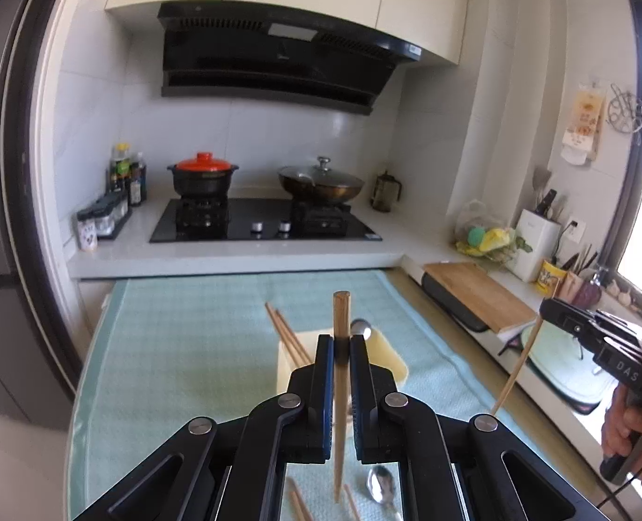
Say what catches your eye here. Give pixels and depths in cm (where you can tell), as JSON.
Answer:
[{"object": "loose spoon", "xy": [382, 484], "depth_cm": 29.4}, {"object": "teal-matted table", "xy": [177, 335], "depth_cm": 51.6}, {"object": "cream utensil holder", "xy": [390, 363]}]

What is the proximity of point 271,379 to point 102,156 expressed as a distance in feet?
3.094

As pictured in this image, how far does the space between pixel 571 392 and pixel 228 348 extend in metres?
0.703

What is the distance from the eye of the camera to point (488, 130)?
0.885m

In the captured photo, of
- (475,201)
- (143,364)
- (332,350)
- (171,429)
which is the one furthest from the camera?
(475,201)

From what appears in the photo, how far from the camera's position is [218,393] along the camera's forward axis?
0.419m

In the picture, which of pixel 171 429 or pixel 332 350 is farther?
pixel 171 429

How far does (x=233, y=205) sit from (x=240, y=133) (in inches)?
12.52

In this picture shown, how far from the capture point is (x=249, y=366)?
485 mm

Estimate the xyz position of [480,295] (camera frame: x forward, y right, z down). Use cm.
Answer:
(67.9, 42.0, 9.2)

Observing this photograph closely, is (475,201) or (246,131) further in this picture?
(246,131)

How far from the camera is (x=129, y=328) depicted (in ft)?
1.626

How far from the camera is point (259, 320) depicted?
60.4cm

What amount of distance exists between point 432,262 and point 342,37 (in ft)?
2.639

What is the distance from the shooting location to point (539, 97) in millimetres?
696

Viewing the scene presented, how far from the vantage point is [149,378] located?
40.8 cm

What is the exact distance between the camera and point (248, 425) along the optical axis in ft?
0.205

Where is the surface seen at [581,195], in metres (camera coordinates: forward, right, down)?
(0.713, 0.943, -0.251)
